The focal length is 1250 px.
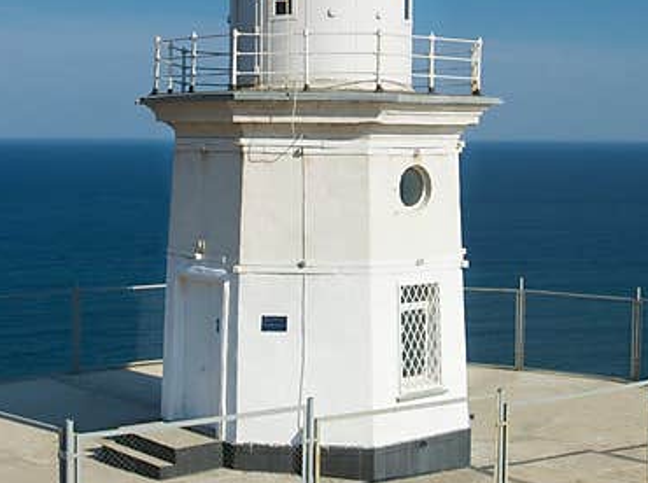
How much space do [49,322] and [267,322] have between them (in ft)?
132

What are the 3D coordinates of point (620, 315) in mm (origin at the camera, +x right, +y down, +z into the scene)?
(14750, 3692, 62198)

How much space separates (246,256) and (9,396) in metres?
6.42

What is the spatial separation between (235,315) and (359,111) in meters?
3.16

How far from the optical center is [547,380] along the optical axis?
22450mm

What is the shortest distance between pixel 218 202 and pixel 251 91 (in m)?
1.70

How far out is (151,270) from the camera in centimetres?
7686

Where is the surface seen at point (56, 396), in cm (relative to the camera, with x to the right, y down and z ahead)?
(-440, 255, 2057)

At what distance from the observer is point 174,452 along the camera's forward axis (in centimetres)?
1618

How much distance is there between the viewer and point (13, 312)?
188ft

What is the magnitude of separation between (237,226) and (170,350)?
235 cm

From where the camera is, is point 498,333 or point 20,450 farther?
point 498,333

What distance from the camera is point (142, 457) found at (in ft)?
53.9

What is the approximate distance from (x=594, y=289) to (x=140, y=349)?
171 feet

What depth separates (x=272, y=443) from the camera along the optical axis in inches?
652

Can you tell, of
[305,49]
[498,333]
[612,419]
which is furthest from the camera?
[498,333]

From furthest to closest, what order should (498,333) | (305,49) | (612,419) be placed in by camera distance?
(498,333), (612,419), (305,49)

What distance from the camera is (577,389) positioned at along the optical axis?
70.1ft

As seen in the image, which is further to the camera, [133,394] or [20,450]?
[133,394]

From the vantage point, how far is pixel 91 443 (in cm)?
1796

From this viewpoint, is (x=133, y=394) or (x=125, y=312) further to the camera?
(x=125, y=312)

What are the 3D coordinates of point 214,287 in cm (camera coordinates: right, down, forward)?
(-147, 62, 1680)

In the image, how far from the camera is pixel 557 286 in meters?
73.4
